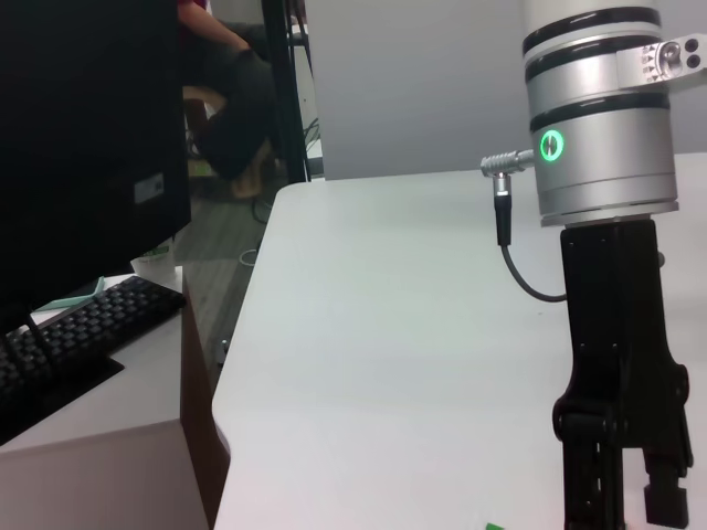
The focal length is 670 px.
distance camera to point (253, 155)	2.505 m
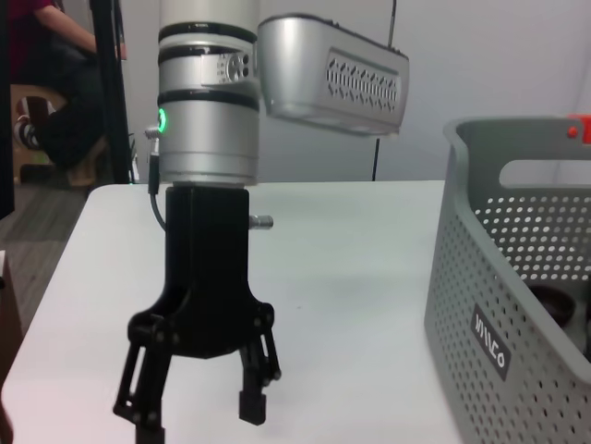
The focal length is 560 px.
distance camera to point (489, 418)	0.361 m
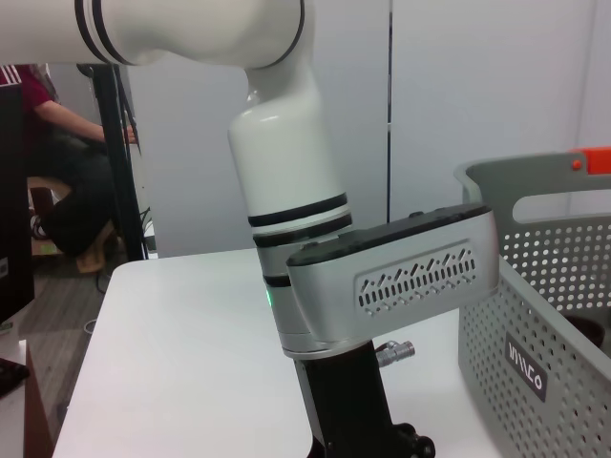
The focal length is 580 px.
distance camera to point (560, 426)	0.346 m
